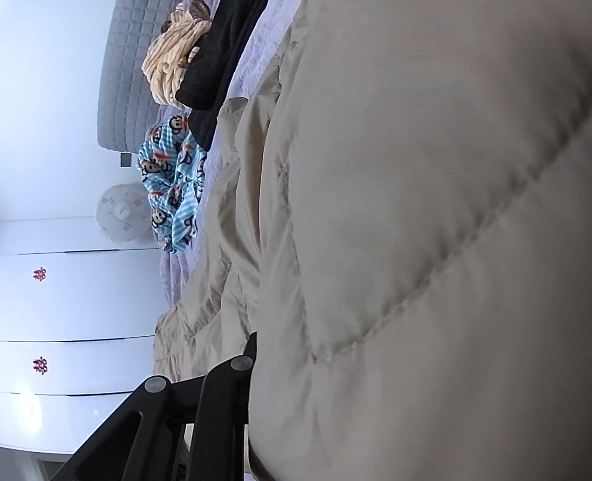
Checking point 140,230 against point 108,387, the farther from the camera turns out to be point 140,230.
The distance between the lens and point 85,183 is 183 centimeters.
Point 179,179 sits 76 centimeters from the camera.
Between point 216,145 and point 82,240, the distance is 216 centimeters.
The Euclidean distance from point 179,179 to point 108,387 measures 155 centimeters.
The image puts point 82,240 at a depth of 189 centimeters.
